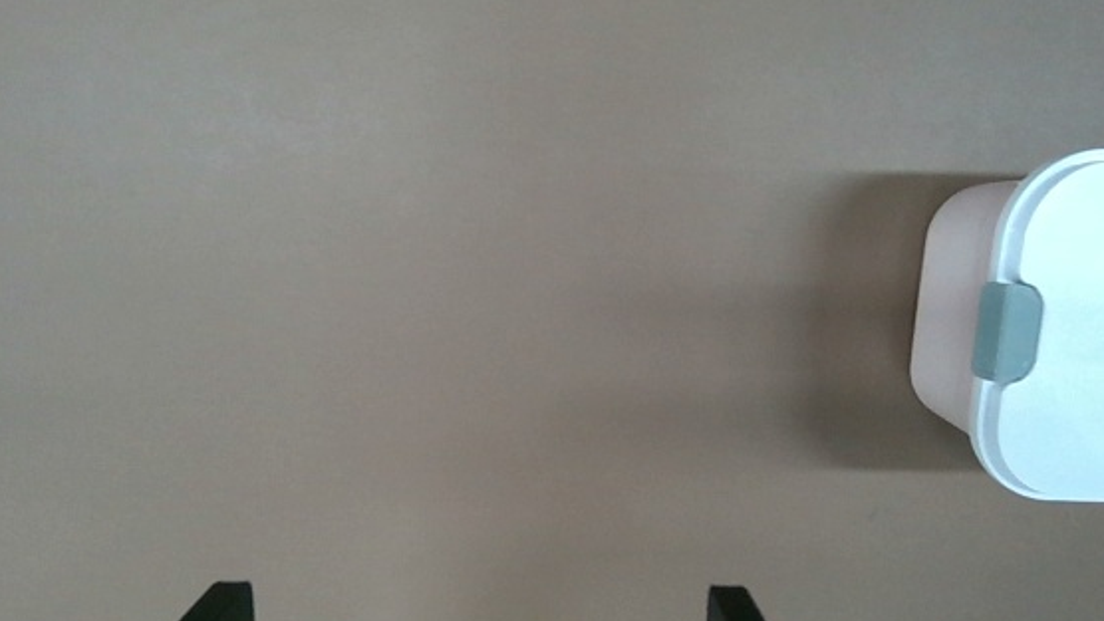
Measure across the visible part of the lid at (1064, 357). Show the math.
True span ≈ 23.1 cm
Edge pixels: (1064, 159), (1064, 498)
Span in the image = 498 − 159 = 339 px
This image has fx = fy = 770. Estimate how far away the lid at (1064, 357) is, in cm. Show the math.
Distance = focal length × true span ÷ span in the image = 770 × 23.1 ÷ 339 = 52.5 cm
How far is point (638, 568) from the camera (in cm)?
68.0
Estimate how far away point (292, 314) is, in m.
0.625
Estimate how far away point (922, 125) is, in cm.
62.2
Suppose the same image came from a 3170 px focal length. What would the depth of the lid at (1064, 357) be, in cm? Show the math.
Distance = focal length × true span ÷ span in the image = 3170 × 23.1 ÷ 339 = 216.0 cm
